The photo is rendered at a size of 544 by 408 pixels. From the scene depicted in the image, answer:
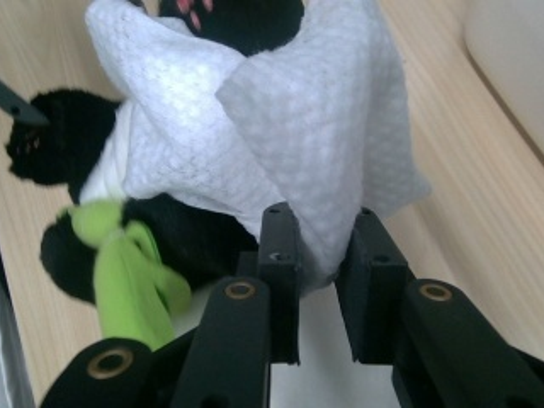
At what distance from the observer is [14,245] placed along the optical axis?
0.25m

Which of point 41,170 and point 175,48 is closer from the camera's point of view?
point 175,48

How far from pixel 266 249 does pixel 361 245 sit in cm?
2.1

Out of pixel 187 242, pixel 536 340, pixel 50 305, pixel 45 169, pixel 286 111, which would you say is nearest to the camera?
pixel 286 111

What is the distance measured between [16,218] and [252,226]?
22.1 centimetres

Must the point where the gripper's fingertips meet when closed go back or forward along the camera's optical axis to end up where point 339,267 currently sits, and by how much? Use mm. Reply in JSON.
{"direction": "back", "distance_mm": 18}

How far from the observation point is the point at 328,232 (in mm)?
90

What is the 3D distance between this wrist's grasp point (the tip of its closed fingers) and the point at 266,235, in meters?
0.03

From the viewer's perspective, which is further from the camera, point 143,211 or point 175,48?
point 143,211

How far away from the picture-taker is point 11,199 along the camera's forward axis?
10.22 inches

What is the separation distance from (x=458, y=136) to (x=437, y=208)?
50 mm

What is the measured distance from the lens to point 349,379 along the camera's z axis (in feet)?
0.67

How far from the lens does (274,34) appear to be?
15.1 centimetres

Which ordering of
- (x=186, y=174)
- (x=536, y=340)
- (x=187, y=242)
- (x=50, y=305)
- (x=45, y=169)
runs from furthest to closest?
(x=50, y=305) > (x=536, y=340) > (x=45, y=169) > (x=187, y=242) > (x=186, y=174)

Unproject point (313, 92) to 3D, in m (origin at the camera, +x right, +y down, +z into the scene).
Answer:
(0.009, -0.024, 0.080)

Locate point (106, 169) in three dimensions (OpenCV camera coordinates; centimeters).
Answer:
(-7.0, -1.5, 15.7)

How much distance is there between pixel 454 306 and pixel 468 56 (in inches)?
9.55

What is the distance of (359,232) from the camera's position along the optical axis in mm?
87

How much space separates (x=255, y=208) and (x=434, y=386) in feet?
0.21

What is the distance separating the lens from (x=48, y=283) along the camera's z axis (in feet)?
0.79

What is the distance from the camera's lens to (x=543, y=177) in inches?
8.66

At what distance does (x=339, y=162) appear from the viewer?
84mm

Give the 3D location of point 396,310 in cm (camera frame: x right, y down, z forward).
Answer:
(2.5, 2.1, 7.4)

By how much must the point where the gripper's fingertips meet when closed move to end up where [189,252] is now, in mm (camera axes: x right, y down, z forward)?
(-40, 11, 20)

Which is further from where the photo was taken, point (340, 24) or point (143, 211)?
point (143, 211)

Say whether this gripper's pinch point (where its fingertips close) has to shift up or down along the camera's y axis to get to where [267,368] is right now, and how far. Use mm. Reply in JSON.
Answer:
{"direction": "down", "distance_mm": 18}
